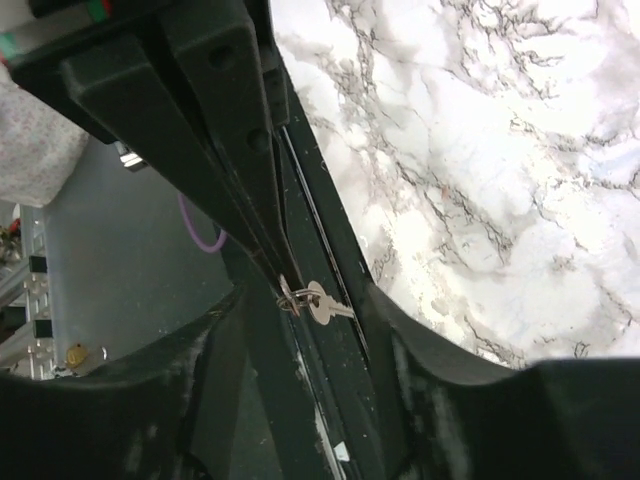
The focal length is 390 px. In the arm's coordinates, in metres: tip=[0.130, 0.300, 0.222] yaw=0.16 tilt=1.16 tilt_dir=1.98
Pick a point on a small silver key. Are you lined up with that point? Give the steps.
Small silver key: pixel (323, 307)
Spot straight below the gripper: (440, 313)
Error right in the picture ~ -0.011 m
Error up in the picture ~ -0.003 m
Picture right, in the arm's axes = (cos(yaw), sin(yaw)) = (cos(0.16), sin(0.16)) = (0.987, 0.159)
Picture up, in the arm's axes = (-sin(yaw), cos(yaw)) = (-0.159, 0.987)
Move = error right * picture right + error up * picture up = -0.011 * (0.987, 0.159) + (-0.003) * (-0.159, 0.987) = (-0.010, -0.005) m
Target = tip + move = (0.130, 0.300) + (-0.010, -0.005) = (0.120, 0.295) m
Distance to move = sqrt((-0.010)**2 + (-0.005)**2) = 0.011 m
Lined up (within 0.02 m)? 0.011 < 0.02, so yes
